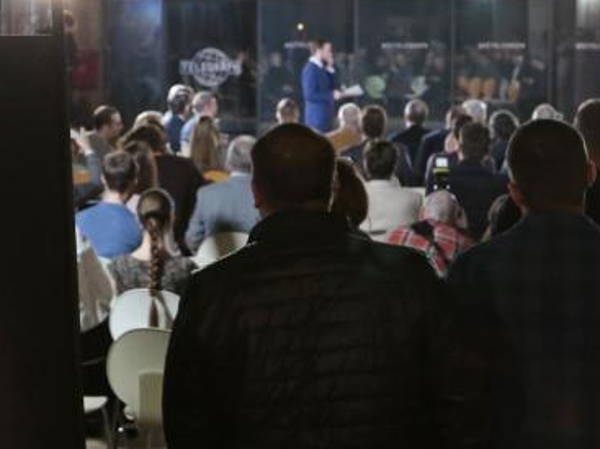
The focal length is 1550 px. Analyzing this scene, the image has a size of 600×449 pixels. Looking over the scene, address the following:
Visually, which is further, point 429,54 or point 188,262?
point 429,54

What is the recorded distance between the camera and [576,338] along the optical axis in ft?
10.5

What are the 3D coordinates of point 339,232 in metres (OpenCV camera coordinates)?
(0.07, 0.01, 2.93)

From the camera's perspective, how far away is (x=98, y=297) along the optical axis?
647cm

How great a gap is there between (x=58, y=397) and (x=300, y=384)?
826 millimetres

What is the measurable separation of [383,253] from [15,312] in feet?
3.25

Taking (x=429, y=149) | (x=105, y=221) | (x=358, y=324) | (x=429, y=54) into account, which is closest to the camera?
(x=358, y=324)

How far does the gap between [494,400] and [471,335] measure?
16 cm

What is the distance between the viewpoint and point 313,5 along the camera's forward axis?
23226 millimetres

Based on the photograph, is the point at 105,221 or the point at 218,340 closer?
the point at 218,340

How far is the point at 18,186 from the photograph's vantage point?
6.88 feet

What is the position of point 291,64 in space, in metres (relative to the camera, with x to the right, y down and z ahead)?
(-0.12, -2.39, 23.03)

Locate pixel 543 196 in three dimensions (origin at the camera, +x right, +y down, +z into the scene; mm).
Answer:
(509, -59, 3250)

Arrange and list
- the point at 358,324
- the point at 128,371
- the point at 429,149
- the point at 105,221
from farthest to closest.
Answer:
the point at 429,149
the point at 105,221
the point at 128,371
the point at 358,324

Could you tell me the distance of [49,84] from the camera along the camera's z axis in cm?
214

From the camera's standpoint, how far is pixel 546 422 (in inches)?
127

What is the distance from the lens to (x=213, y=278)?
2.92 metres

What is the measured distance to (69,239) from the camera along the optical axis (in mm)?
2125

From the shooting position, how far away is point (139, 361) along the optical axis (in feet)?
18.8

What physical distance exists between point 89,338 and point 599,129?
253cm

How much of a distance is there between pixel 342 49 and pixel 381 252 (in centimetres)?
2052

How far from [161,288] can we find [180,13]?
17.3 metres
